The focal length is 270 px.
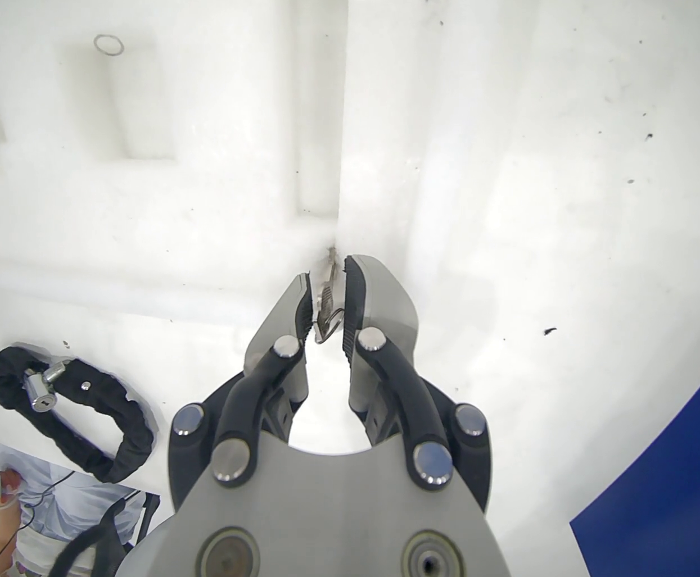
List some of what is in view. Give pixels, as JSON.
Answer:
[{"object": "small ring", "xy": [109, 45]}, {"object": "small metal key", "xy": [328, 301]}]

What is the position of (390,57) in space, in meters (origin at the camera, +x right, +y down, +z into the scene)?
(0.018, -0.101, 0.107)

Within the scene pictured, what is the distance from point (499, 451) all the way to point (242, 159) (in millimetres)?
309

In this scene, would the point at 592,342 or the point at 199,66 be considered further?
the point at 592,342

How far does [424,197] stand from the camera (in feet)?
0.453

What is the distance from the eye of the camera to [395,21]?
0.328 ft

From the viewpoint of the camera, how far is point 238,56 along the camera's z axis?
0.359 ft

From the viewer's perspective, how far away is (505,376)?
0.196m

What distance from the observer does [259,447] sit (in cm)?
6.2

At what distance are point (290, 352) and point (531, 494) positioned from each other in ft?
1.135

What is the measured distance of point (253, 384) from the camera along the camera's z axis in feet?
0.241

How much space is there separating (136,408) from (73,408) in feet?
0.404

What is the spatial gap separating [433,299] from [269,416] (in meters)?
0.127

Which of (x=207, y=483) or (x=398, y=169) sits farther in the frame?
(x=398, y=169)

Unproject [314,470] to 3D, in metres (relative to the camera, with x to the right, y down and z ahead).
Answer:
(-0.008, 0.040, 0.059)

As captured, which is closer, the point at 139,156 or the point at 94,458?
the point at 139,156

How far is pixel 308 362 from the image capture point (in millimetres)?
208

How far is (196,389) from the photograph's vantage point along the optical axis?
0.240 metres
